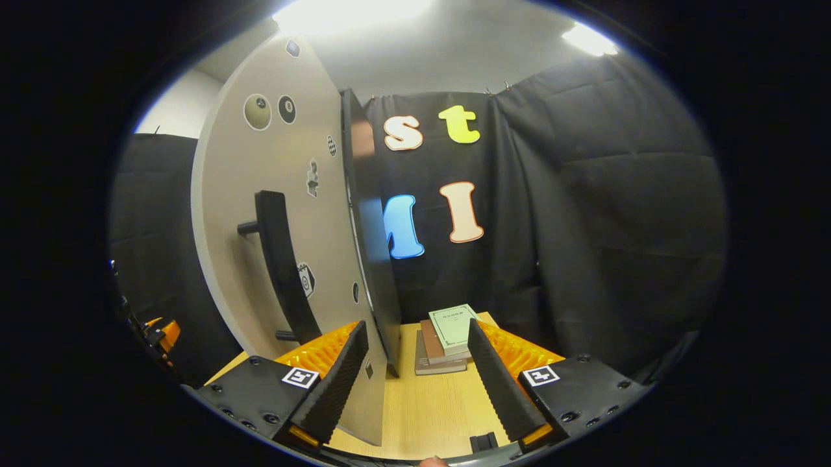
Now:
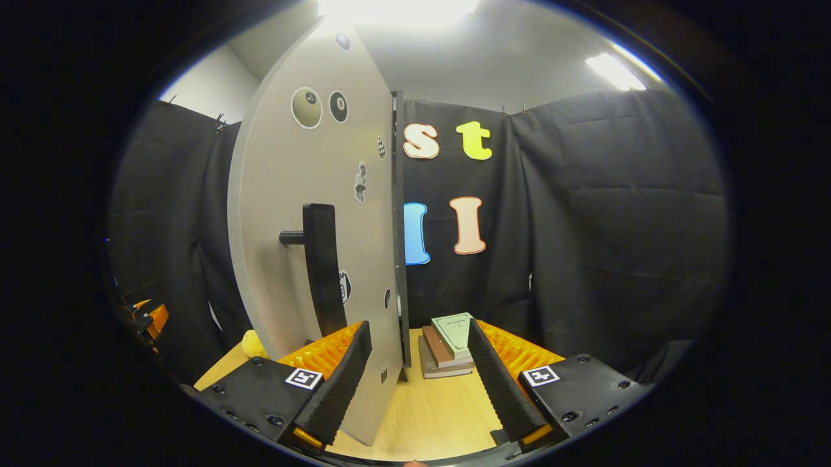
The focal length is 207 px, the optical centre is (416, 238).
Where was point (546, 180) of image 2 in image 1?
[540, 156]
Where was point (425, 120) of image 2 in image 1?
[405, 112]
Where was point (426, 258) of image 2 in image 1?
[420, 250]
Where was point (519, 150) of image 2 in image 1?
[509, 128]
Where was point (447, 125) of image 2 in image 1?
[429, 113]
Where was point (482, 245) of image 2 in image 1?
[479, 231]
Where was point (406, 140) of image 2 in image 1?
[387, 134]
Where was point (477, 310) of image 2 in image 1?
[483, 301]
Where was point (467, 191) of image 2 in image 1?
[457, 176]
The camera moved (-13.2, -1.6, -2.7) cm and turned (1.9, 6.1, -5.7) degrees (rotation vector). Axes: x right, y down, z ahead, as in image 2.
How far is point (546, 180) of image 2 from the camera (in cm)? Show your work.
Same point in image 1: (540, 156)
Lens distortion: too large to triangulate
Depth by eye ~ 86.1 cm
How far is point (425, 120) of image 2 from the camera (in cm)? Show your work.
Same point in image 1: (405, 112)
Lens distortion: too large to triangulate
Depth by eye ~ 96.3 cm
